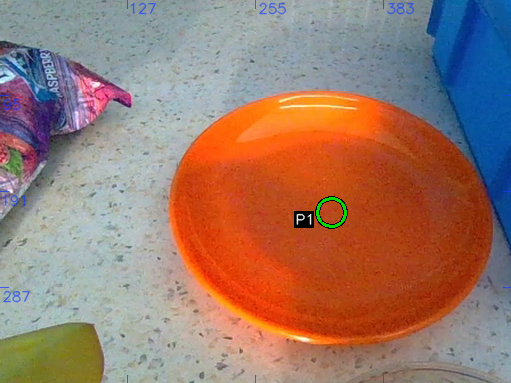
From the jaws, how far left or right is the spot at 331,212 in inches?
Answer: Right by 0.2 inches.
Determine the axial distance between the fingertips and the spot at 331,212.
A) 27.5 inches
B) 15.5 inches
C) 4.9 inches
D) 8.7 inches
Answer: C) 4.9 inches
